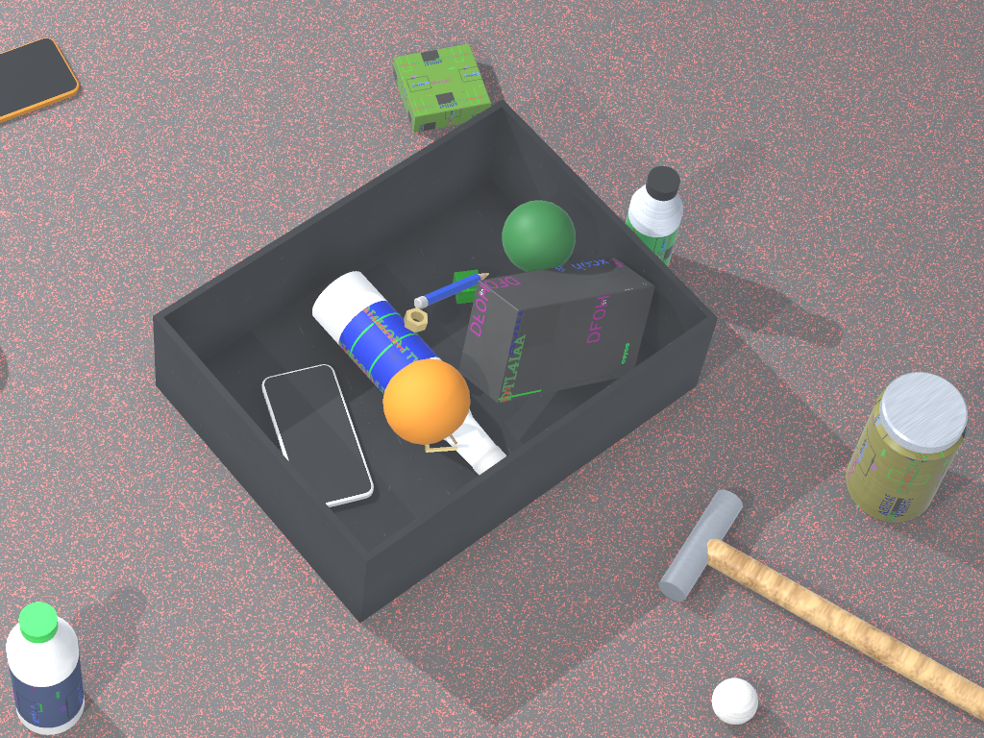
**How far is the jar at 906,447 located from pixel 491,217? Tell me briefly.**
Estimated: 0.48 m.

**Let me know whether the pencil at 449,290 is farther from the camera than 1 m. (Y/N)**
Y

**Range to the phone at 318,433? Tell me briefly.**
About 2.28 m.

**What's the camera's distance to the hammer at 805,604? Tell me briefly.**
It's 2.23 m away.

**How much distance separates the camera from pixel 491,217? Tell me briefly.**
Close to 2.43 m.

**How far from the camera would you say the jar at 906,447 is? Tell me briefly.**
About 2.19 m.

